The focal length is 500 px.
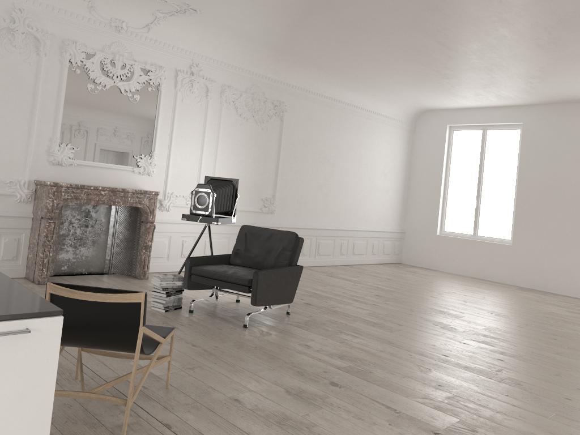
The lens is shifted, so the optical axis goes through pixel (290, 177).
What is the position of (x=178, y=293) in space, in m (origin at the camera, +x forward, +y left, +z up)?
(5.55, 1.23, -1.29)

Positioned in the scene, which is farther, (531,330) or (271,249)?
(531,330)

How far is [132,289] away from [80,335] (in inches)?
144

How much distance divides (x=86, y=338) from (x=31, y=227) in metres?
4.11

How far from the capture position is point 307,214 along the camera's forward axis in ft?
32.6

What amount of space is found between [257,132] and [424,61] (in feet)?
10.1

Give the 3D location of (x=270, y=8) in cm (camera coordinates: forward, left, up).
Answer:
(665, 26, 224)

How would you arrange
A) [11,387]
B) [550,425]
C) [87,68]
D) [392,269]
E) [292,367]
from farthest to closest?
[392,269] → [87,68] → [292,367] → [550,425] → [11,387]

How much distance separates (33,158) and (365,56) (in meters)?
5.26

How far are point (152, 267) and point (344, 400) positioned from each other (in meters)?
4.75

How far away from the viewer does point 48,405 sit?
175 centimetres

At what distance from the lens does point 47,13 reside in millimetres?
6343

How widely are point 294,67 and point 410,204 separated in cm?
511

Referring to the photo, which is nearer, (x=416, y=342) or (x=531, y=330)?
(x=416, y=342)

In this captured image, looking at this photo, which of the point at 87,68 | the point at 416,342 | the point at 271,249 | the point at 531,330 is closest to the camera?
the point at 416,342

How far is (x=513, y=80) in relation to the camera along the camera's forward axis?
888cm

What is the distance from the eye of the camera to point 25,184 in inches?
246

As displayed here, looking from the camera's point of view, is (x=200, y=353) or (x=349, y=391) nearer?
(x=349, y=391)

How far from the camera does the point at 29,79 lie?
6.25 m

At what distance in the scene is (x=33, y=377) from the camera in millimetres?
1713

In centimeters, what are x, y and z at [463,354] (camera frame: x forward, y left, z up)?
(493, -170, -174)

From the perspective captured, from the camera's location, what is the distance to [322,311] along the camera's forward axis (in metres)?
6.18

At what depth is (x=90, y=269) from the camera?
7.02m
